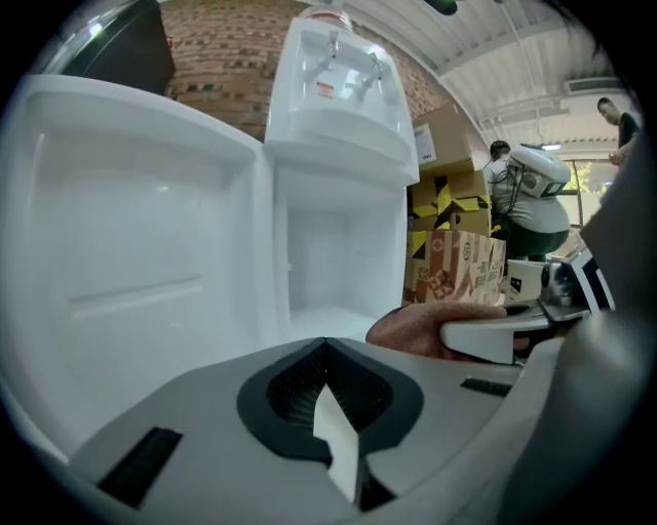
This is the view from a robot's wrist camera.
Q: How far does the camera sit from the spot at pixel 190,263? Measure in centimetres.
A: around 13.4 centimetres
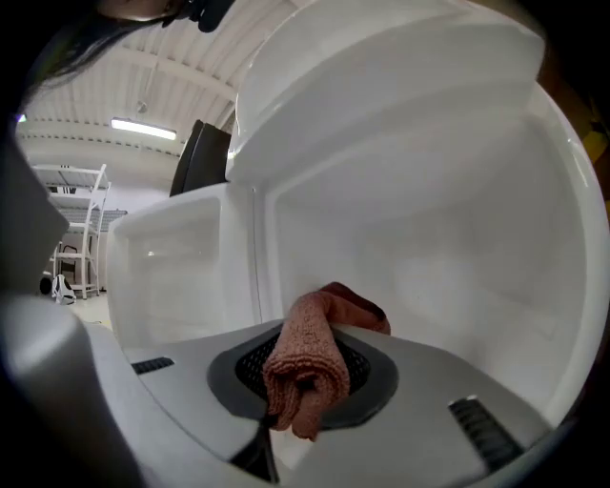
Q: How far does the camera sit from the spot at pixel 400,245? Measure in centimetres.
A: around 20.1 centimetres
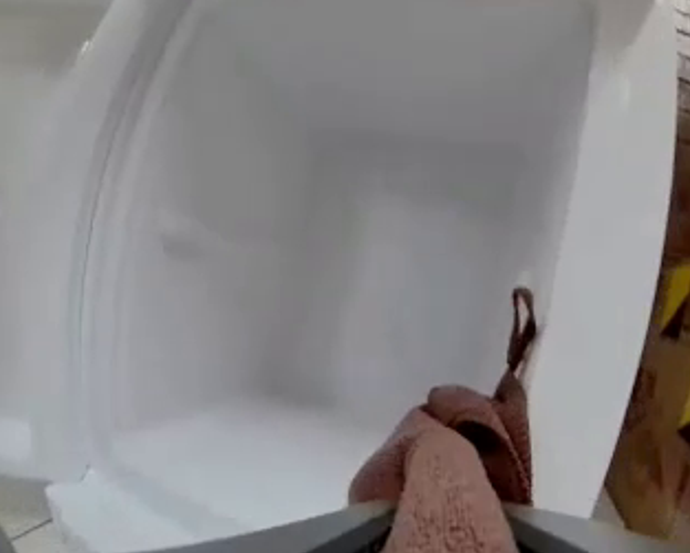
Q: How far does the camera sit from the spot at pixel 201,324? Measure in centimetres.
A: around 25.5 centimetres
